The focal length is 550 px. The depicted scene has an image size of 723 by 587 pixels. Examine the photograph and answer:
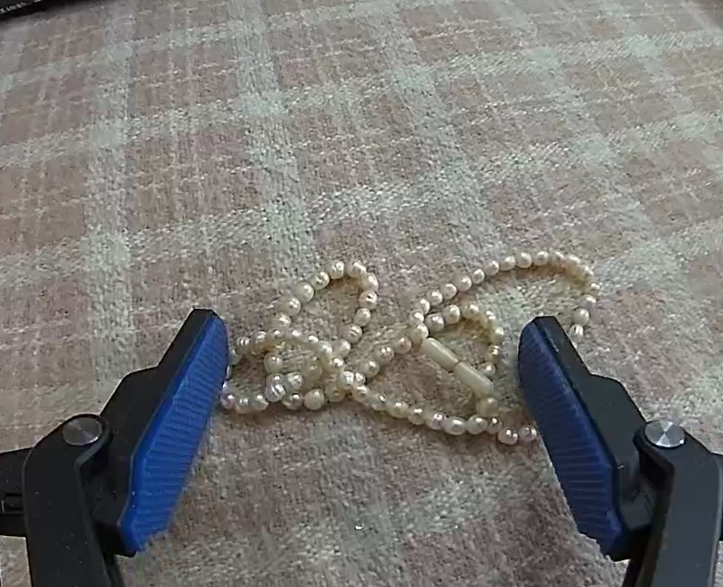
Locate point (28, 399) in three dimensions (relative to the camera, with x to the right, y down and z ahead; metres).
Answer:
(-0.079, 0.029, 0.115)

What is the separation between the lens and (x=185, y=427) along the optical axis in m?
0.095

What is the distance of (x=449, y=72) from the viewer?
163 mm

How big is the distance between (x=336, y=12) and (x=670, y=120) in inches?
4.86

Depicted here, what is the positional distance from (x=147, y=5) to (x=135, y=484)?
0.588ft

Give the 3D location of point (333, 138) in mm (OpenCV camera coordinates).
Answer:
(-8, -43, 151)

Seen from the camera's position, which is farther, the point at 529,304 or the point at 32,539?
the point at 529,304

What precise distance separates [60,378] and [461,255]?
0.103m

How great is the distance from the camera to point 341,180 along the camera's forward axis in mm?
144

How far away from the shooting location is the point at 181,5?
0.178 meters

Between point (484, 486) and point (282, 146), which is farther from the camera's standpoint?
point (282, 146)

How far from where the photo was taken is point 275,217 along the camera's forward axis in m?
0.139

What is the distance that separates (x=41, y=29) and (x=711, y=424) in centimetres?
25.9

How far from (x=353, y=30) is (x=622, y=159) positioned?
9.9 centimetres

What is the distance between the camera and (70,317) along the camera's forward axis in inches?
4.91

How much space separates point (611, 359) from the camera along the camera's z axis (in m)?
0.123

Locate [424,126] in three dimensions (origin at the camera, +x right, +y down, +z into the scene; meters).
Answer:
(0.018, -0.048, 0.153)

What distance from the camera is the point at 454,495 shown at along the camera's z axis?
0.111 meters

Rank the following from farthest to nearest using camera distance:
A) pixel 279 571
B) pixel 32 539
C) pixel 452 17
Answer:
1. pixel 452 17
2. pixel 279 571
3. pixel 32 539

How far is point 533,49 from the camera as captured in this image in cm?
17.0

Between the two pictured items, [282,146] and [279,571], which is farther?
[282,146]

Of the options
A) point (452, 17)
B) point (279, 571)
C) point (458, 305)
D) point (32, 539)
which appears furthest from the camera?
point (452, 17)

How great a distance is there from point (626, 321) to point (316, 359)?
0.076m
